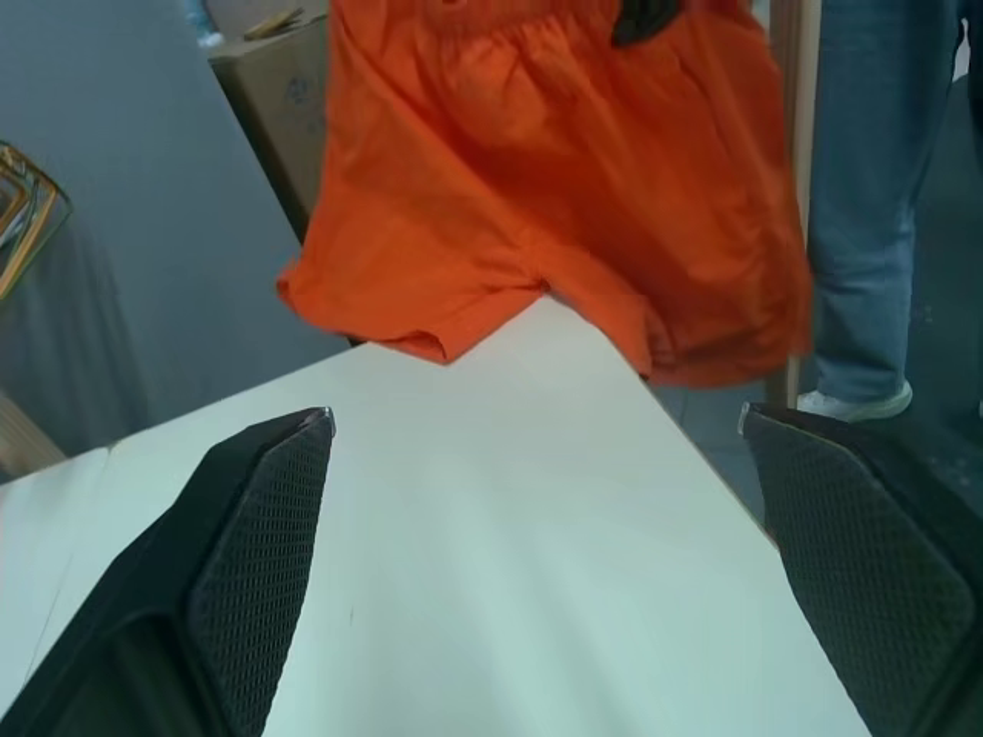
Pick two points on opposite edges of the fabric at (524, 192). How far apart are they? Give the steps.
Actual size ≈ 37.8 cm
Endpoints: (321, 192), (793, 192)
Apparent size = 793 - 321 = 472 px
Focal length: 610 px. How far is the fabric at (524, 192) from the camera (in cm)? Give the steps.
Depth = focal length × actual size / apparent size = 610 × 37.8 / 472 = 48.9 cm
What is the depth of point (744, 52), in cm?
39.2
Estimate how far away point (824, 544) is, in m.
0.082
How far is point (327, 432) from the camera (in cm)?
10.4
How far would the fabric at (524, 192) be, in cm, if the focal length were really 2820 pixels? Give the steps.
Depth = focal length × actual size / apparent size = 2820 × 37.8 / 472 = 225.8 cm
